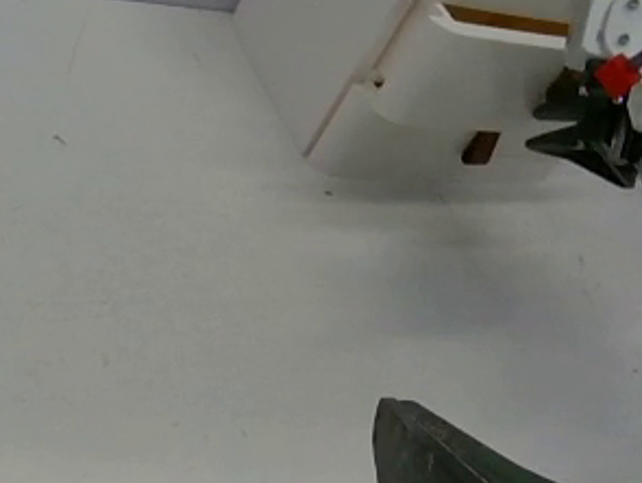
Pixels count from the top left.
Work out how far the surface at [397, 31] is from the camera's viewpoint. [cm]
60.5

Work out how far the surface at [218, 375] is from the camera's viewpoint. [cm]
49.7

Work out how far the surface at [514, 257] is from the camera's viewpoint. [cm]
71.2

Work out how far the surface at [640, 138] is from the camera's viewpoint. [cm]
55.6

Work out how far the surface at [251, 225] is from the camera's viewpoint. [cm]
59.8

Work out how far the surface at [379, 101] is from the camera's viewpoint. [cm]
63.2

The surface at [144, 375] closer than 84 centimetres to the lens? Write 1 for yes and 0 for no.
1

